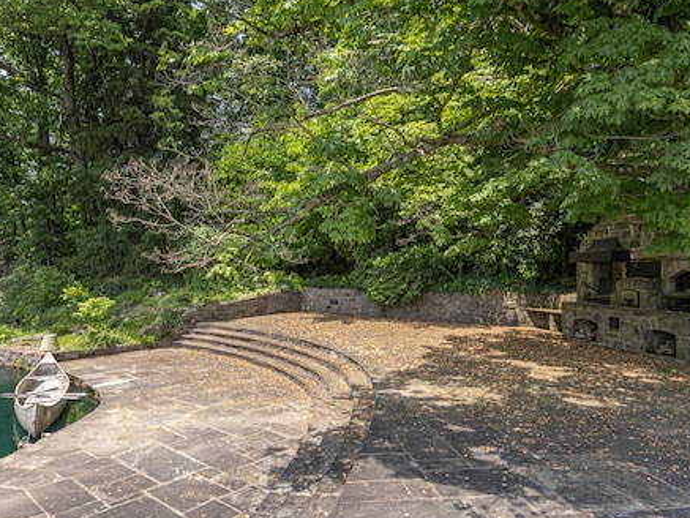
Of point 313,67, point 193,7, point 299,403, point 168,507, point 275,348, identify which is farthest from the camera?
point 193,7

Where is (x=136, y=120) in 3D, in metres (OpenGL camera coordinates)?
(-6.43, 4.24, -13.45)

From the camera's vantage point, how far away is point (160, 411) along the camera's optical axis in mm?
6031

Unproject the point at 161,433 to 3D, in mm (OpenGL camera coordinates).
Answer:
(-2181, -2065, -5254)

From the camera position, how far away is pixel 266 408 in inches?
247

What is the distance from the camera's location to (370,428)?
15.6ft

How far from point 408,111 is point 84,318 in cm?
841

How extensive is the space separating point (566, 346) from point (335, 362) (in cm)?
424

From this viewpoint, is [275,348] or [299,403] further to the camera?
[275,348]

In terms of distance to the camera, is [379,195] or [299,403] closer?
[379,195]

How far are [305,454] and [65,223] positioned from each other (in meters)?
15.5

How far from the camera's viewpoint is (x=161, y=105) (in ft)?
42.6

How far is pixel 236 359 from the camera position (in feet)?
30.8

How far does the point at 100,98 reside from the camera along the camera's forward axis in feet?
47.5

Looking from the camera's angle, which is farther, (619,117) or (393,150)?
(393,150)

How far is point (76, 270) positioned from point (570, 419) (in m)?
14.4

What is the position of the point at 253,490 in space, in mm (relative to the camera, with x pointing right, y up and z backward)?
(-813, -2015, -3959)

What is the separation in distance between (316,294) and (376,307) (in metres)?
2.00

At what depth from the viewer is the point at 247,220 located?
589cm

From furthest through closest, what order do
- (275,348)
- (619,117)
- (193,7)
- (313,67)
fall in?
(193,7) → (275,348) → (313,67) → (619,117)

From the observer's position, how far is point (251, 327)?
10819 mm

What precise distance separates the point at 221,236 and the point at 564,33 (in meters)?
4.53

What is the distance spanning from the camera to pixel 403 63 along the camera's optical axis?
18.5ft
